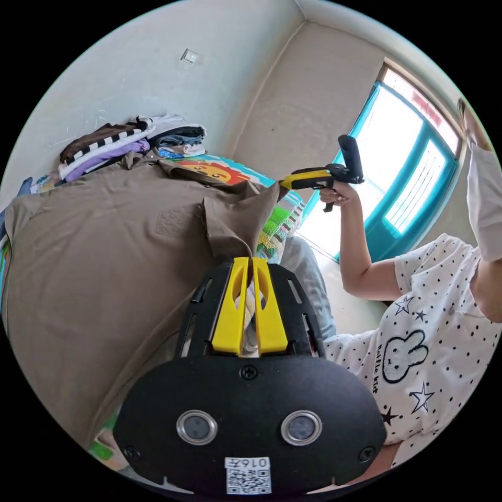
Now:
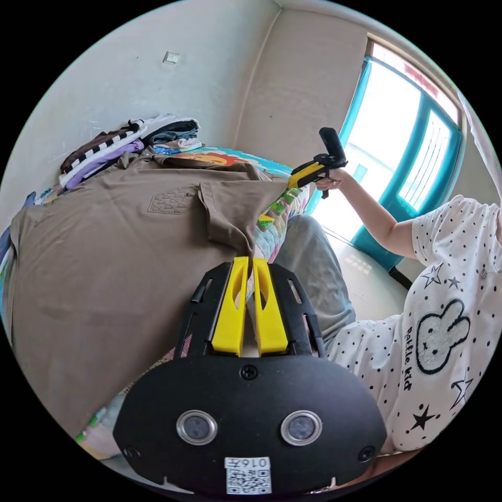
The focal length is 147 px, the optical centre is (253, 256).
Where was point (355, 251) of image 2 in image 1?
[337, 266]
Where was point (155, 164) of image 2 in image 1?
[160, 171]
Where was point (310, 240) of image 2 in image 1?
[301, 262]
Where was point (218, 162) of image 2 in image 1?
[222, 176]
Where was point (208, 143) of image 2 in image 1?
[210, 149]
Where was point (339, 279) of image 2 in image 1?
[323, 297]
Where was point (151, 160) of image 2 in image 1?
[155, 165]
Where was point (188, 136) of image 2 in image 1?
[193, 142]
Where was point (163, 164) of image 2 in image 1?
[169, 174]
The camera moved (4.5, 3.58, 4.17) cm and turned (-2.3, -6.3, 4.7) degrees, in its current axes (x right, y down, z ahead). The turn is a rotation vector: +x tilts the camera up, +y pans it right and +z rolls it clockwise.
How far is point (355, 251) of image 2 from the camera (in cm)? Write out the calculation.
Same point in image 1: (337, 266)
Lens distortion: too large to triangulate
Depth ≈ 181.5 cm
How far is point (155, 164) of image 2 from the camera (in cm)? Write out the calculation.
Same point in image 1: (160, 171)
Lens distortion: too large to triangulate
Depth ≈ 42.4 cm
